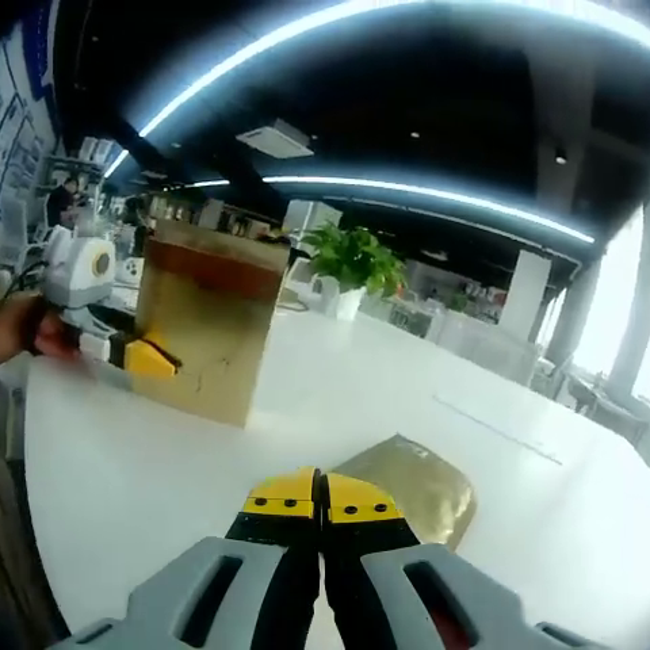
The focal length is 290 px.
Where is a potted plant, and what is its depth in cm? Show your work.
Location: (351, 263)
Edges: (318, 277), (394, 256)
Apparent size = sqrt((394 - 318)^2 + (277 - 256)^2) = 79 px
True size: about 25.7 cm
Distance from the camera = focal length * true size / apparent size = 290 * 25.7 / 79 = 94.3 cm
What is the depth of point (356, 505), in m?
0.081
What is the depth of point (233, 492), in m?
0.178
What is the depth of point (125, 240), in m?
0.700
